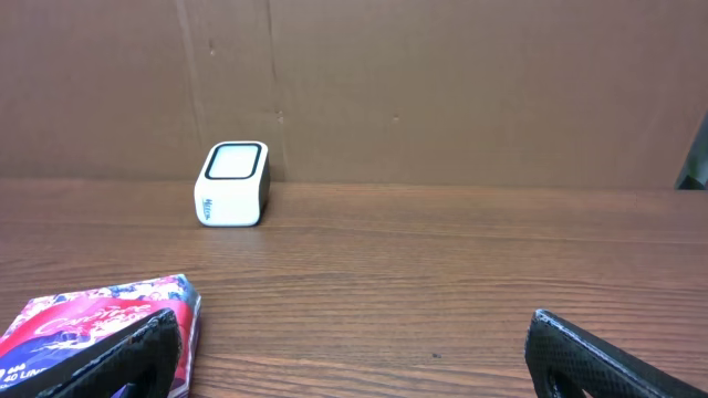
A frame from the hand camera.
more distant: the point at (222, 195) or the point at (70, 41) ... The point at (70, 41).
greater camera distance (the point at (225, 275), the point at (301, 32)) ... The point at (301, 32).
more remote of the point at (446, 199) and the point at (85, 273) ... The point at (446, 199).
